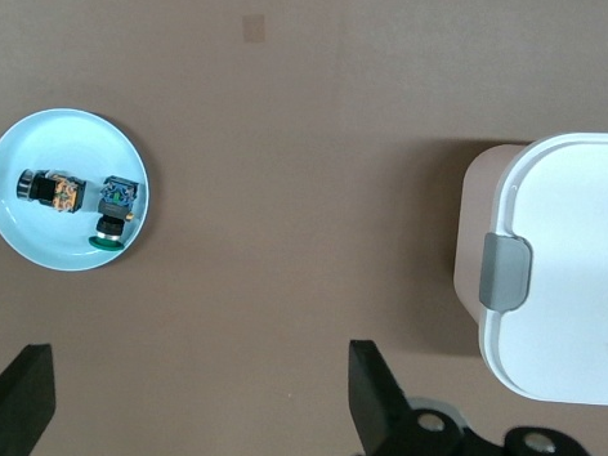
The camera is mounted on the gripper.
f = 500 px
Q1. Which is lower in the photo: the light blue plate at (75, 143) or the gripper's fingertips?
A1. the gripper's fingertips

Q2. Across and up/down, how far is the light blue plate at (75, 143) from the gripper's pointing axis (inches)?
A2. left by 6.8in, then up by 1.9in

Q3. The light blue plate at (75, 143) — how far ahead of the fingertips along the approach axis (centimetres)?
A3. ~40.8cm

